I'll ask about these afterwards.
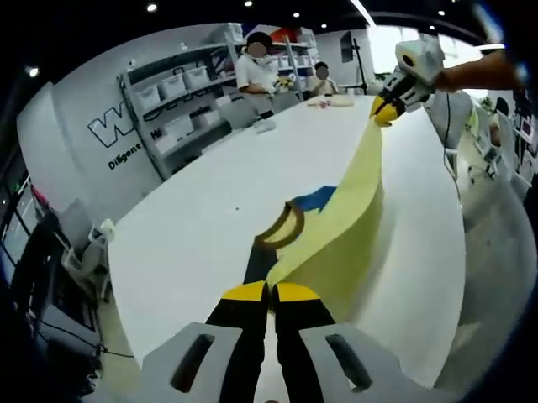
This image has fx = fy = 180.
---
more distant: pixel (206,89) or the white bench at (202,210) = Pixel (206,89)
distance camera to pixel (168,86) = 144.9 cm
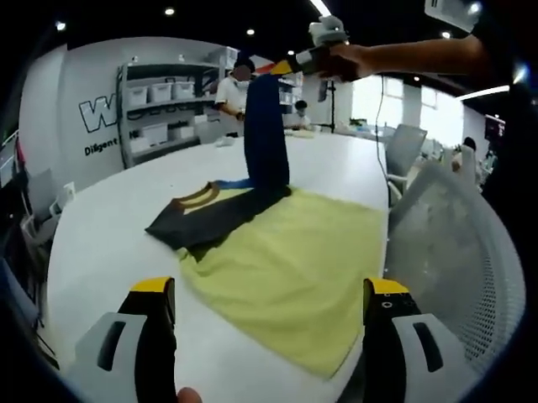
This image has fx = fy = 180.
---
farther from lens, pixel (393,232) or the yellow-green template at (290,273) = Pixel (393,232)
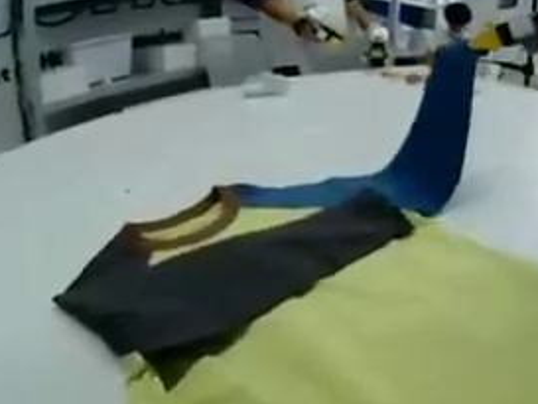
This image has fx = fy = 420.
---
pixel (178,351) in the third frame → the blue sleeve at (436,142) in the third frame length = 38.7 cm
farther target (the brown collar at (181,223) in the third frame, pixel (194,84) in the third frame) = Pixel (194,84) in the third frame
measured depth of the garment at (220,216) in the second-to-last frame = 34.1 cm
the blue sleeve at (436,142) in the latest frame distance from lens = 48.4 cm
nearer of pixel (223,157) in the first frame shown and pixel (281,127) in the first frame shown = Pixel (223,157) in the first frame shown
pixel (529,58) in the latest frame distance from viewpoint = 187.6 cm
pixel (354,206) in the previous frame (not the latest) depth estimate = 39.0 cm
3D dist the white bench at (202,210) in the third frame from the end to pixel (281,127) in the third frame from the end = 70.3 cm
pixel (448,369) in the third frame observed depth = 24.0 cm
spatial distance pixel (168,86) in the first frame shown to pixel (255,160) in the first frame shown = 173.8 cm
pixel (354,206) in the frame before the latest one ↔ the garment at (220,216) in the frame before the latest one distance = 30.2 cm
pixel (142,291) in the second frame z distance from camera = 7.2 cm
